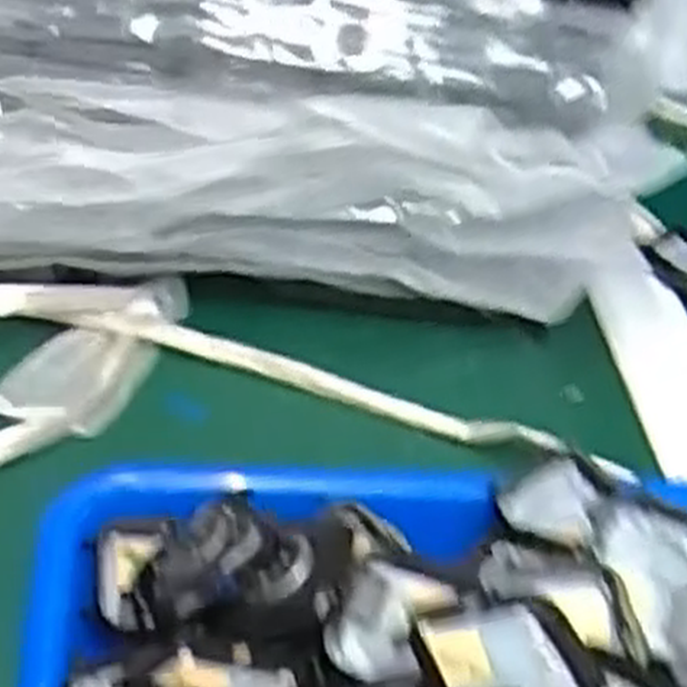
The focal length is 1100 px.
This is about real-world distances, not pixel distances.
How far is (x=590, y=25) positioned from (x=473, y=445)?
15.2 cm

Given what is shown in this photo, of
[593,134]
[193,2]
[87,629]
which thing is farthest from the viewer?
[593,134]

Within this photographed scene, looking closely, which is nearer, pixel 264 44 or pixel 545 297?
pixel 264 44

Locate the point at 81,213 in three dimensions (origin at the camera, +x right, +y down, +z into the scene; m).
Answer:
(-0.099, -0.049, 0.412)

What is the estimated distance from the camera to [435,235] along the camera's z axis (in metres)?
0.44

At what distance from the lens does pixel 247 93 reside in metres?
0.40

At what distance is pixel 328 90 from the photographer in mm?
402

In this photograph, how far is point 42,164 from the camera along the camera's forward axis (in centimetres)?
40.7

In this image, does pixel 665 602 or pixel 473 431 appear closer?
pixel 665 602

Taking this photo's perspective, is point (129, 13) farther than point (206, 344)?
No

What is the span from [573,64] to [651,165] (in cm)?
5.1

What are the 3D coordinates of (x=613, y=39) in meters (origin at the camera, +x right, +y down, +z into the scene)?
(0.091, -0.103, 0.389)

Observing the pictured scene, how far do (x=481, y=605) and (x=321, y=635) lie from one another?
0.04 meters

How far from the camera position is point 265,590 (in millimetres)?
300

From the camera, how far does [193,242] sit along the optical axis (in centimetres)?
43.1

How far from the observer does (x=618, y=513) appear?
12.84 inches

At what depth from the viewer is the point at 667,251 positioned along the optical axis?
0.52 m

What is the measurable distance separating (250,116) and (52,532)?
0.560 ft

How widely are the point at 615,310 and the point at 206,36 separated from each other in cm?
22.7

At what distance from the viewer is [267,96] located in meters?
0.40

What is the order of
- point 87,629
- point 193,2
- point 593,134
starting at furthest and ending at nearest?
point 593,134 → point 193,2 → point 87,629

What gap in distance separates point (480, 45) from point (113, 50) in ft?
0.42

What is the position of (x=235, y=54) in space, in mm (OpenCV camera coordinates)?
(-39, -102, 392)
